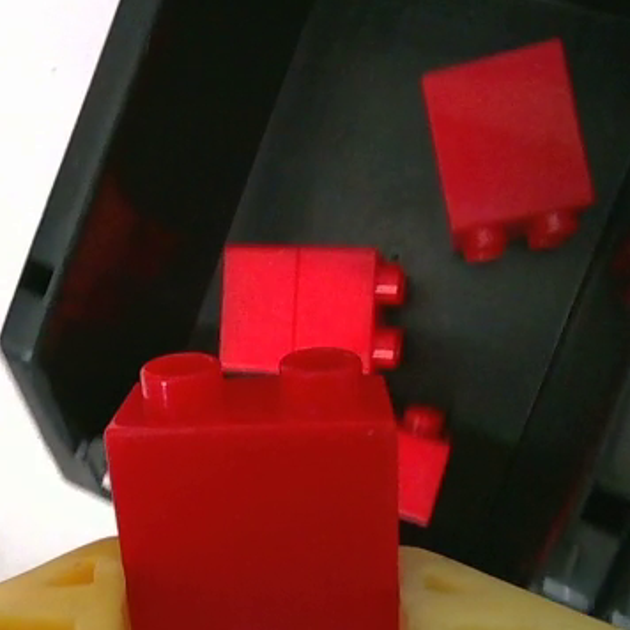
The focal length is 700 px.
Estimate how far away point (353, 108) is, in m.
0.199
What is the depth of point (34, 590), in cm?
7.7
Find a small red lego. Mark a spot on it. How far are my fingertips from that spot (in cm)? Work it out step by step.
Where the fingertips would meet: pixel (268, 581), depth ≈ 9.4 cm
Small red lego: pixel (291, 298), depth ≈ 17.2 cm
Ahead = object depth − fingertip depth = 17.2 − 9.4 = 7.8 cm
Right of the fingertips ≈ 0.7 cm
Down from the fingertips ≈ -4.2 cm
Straight-line distance = √(ahead² + right² + down²) = √(7.8² + 0.7² + (-4.2)²) = 8.9 cm
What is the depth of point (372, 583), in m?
0.077
